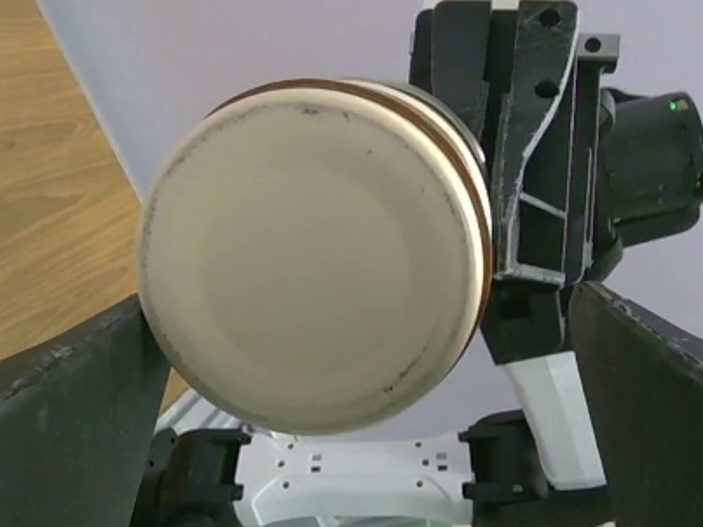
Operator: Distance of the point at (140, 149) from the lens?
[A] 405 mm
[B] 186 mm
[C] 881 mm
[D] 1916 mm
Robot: [C] 881 mm
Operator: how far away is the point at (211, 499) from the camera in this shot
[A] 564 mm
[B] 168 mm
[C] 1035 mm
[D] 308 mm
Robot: [A] 564 mm
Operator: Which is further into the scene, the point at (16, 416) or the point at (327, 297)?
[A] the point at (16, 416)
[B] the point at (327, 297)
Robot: [B] the point at (327, 297)
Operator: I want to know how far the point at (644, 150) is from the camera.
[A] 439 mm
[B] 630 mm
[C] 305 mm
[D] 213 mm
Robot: [C] 305 mm
